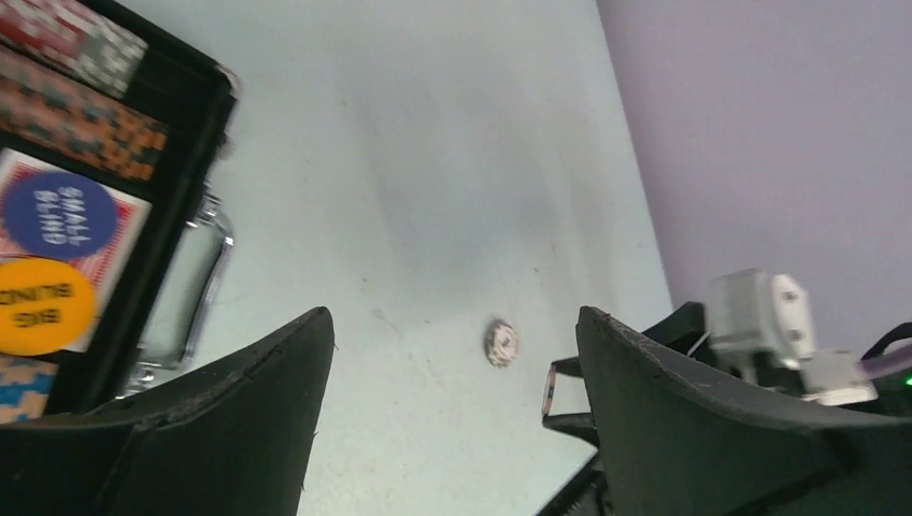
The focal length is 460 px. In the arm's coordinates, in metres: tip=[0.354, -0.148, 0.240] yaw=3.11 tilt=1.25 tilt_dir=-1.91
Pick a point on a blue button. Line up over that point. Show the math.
Blue button: pixel (58, 209)
Spot straight below the gripper: (229, 347)
Error right in the picture ≈ -0.102 m
Error up in the picture ≈ 0.067 m
Picture right, in the arm's axes = (cos(yaw), sin(yaw)) = (cos(3.11), sin(3.11)) = (-1.000, 0.032)
Picture up, in the arm's axes = (-sin(yaw), cos(yaw)) = (-0.032, -1.000)
Move = error right · picture right + error up · picture up = -0.102 · (-1.000, 0.032) + 0.067 · (-0.032, -1.000) = (0.100, -0.070) m
New position = tip + move = (0.354, -0.148) + (0.100, -0.070) = (0.454, -0.218) m
Length of the move = √(0.100² + (-0.070)²) = 0.122 m
Lined up before the move (within 0.02 m)? 0.122 ≥ 0.02, so no
